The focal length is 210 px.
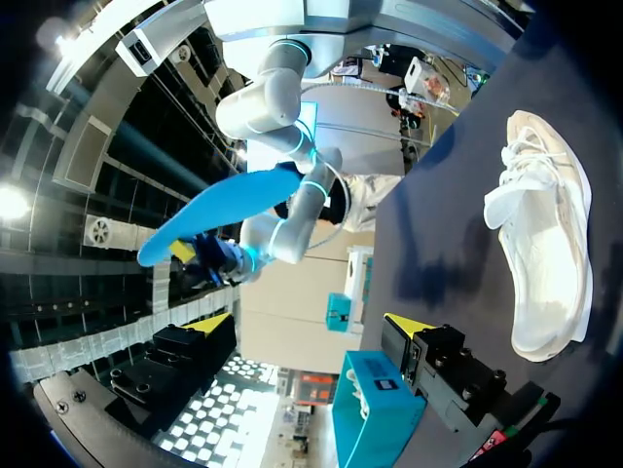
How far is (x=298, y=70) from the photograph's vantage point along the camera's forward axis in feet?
1.27

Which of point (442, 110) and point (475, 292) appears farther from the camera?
point (442, 110)

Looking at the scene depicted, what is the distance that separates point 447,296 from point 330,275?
1937mm

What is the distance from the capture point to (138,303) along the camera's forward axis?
12.783 ft

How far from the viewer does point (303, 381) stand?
335.4cm

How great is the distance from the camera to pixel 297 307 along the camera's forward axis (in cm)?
231.7

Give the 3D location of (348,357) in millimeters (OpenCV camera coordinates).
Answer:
(128, 395, 599)

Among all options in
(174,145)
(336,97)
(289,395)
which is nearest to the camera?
(336,97)

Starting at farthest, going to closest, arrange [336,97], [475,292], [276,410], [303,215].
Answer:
[276,410] > [336,97] > [303,215] > [475,292]

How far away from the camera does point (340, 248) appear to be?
7.336 ft

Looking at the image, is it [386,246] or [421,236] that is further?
[386,246]

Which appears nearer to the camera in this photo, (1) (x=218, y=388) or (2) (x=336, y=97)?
(2) (x=336, y=97)

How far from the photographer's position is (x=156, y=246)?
22.4 centimetres

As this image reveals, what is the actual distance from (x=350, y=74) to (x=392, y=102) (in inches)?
30.88

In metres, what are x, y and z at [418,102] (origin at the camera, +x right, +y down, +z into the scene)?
(1.262, -1.581, 1.762)

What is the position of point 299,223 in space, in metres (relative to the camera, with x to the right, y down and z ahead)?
(-0.025, -0.037, 0.501)

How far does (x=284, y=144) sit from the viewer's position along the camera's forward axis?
496 millimetres

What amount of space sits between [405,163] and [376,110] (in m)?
0.81

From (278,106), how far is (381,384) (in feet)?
2.19

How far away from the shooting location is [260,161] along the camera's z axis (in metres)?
1.87

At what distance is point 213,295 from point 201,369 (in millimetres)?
7813

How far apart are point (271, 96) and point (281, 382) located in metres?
4.42

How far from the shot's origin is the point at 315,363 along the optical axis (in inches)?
93.70
